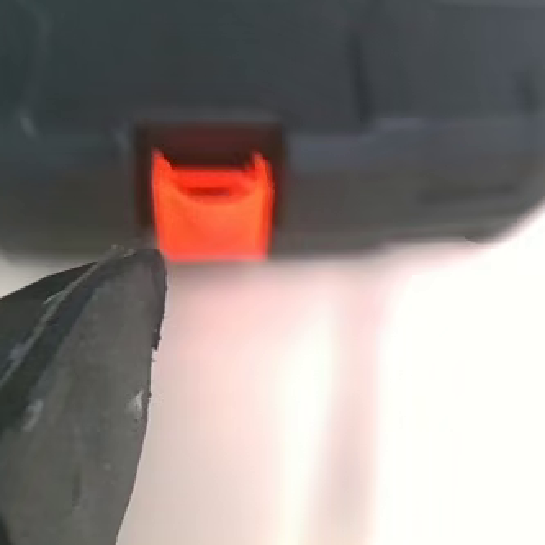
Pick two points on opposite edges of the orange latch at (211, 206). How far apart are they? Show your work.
Real size ≈ 2.9 cm
Endpoints: (154, 206), (272, 208)
Apparent size = √((272 - 154)² + (208 - 206)²) = 118 px
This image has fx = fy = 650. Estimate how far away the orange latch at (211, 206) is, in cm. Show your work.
Distance from the camera = focal length × real size / apparent size = 650 × 2.9 / 118 = 16.0 cm
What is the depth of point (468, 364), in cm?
19.9
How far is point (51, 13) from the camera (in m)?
0.161
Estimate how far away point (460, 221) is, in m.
0.195
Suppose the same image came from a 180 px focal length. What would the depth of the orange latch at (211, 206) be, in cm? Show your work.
Distance from the camera = focal length × real size / apparent size = 180 × 2.9 / 118 = 4.4 cm
